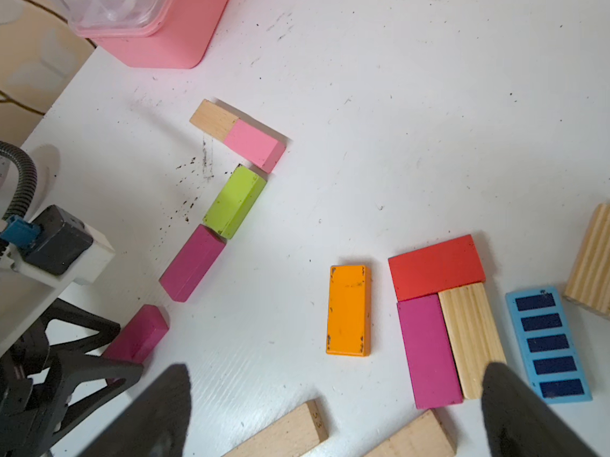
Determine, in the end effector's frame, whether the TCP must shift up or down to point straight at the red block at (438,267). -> Down.
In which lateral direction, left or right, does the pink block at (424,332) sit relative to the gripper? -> Right.
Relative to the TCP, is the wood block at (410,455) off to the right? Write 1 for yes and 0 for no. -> 1
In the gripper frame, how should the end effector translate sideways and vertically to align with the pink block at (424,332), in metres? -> Right 0.062 m and down 0.099 m.
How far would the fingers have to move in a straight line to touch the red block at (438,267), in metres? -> 0.170 m.
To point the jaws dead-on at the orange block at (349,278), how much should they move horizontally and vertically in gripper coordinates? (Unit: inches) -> Right 0.6 in and down 3.5 in.
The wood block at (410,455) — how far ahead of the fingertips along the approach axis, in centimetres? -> 6.3 cm.
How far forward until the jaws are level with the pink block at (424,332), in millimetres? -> 109 mm.
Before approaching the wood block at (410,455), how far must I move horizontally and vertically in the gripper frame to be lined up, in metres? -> Right 0.048 m and down 0.144 m.
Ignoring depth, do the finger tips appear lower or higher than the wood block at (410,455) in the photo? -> Higher.
